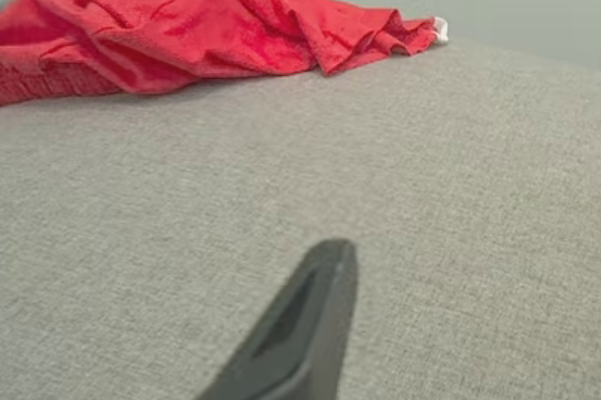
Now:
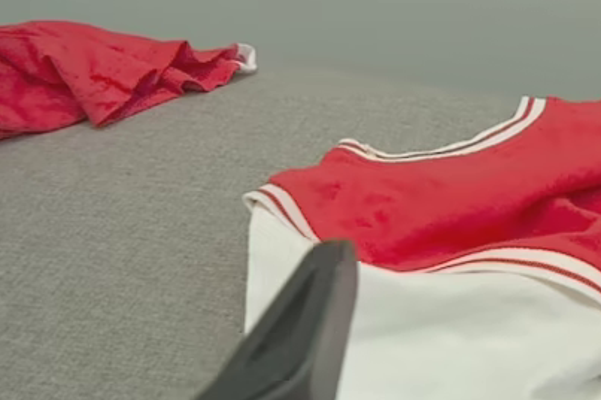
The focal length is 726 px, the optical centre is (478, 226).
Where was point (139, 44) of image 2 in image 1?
[354, 9]
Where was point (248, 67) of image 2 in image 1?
[442, 38]
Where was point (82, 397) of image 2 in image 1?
hidden
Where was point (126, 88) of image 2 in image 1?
[348, 45]
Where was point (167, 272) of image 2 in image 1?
[400, 194]
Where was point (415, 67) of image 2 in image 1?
[565, 58]
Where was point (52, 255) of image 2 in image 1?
[306, 171]
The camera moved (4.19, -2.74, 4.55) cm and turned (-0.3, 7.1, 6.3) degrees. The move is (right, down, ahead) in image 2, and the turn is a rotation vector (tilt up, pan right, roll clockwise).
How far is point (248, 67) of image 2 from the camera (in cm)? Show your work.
Same point in image 1: (442, 38)
Lens distortion: small
Corrected for the turn = (442, 38) rotated by (0.3, -7.1, -6.3) degrees = (330, 41)
Disparity in x = 330 − 248 = 82 px
Pixels from centre = 330 − 478 = -148 px
Depth = (focal length × move right − pixels from centre × move ahead) ÷ disparity = (726 × 4.19 − (-148) × 4.55) ÷ 82 = (3041.94 − (-673.4)) ÷ 82 = 3715.34 ÷ 82 = 45.3 cm
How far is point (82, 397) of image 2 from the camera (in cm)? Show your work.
Same point in image 1: hidden, so can't triangulate
Depth by eye ≈ 22.6 cm
